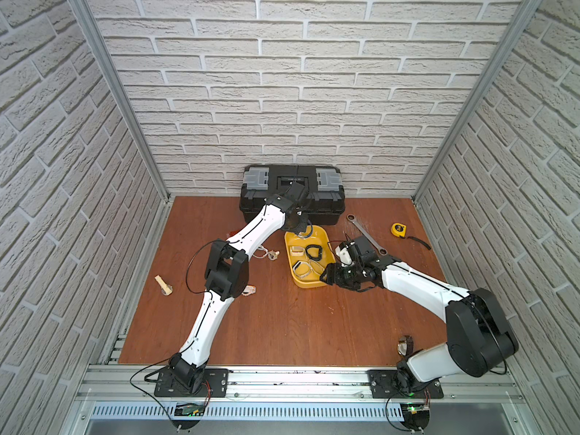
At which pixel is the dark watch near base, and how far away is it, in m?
(405, 345), 0.777 m
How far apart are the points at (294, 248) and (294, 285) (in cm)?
14.7
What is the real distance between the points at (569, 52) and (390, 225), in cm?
68.2
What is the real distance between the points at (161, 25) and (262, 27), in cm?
28.9
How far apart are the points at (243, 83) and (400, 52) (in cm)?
49.9
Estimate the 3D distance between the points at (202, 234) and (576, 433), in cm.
119.6
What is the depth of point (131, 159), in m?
1.00
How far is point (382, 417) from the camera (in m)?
0.71
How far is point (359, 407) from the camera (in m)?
0.73
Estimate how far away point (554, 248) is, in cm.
64.1
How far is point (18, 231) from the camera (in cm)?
55.2
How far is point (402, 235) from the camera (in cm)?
108.0
